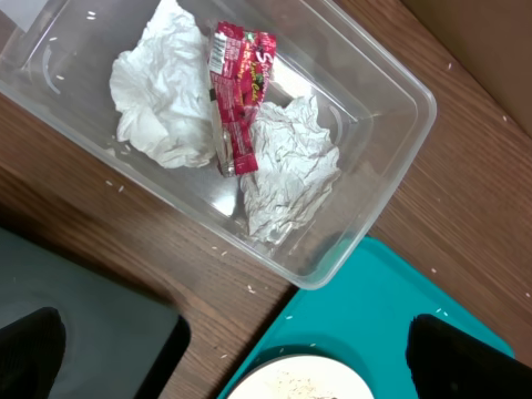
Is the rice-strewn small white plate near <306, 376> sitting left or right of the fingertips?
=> Right, that's it.
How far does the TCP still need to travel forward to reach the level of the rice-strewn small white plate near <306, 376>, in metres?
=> I'd say 0.197 m.
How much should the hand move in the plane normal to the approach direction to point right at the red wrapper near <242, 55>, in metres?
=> Move 0.004 m right and 0.047 m up.
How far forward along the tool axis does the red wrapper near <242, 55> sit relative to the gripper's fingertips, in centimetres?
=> Around 27.8 cm to go.
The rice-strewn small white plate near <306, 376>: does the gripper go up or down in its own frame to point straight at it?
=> Shift down.
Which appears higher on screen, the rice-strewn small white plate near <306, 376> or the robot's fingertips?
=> The robot's fingertips are higher in the picture.
